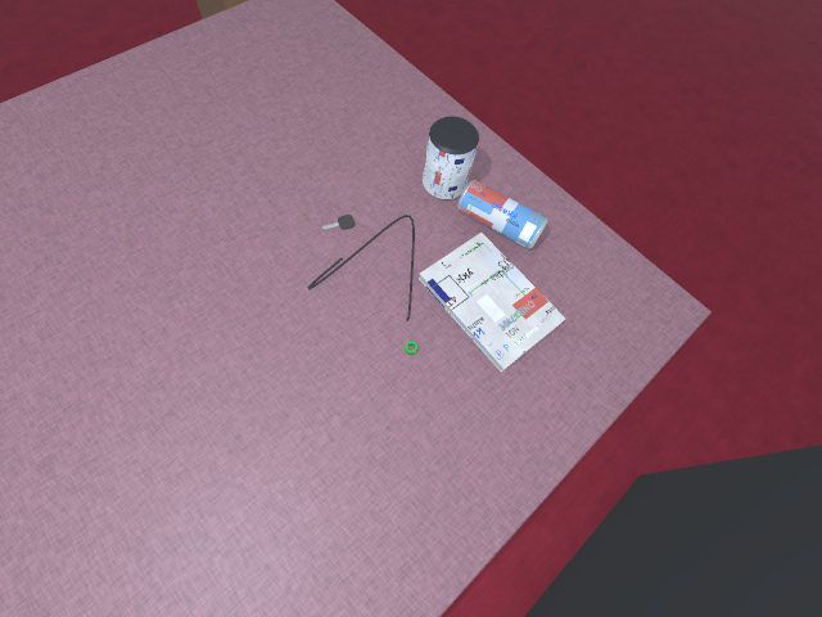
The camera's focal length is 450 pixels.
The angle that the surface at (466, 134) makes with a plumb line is 90 degrees.
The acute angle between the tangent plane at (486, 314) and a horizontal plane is 0 degrees.
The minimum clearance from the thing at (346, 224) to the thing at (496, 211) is 16.4 cm.
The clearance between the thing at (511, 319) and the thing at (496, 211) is 1.5 cm.
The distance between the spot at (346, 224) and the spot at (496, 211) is 23.2 cm.
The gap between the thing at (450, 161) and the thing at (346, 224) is 13.0 cm.
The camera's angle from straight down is 25 degrees.
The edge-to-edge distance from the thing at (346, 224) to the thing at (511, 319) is 13.4 cm.
